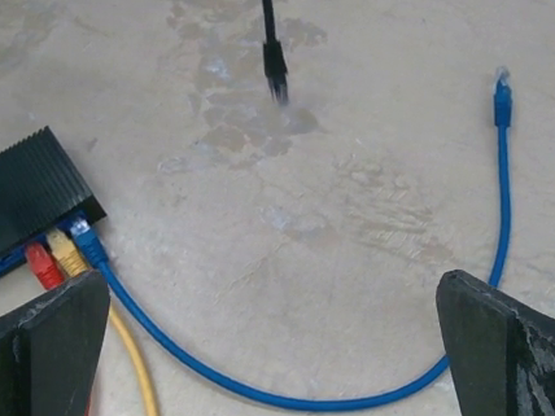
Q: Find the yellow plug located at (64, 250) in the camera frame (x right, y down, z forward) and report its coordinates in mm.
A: (-129, 17, 338)
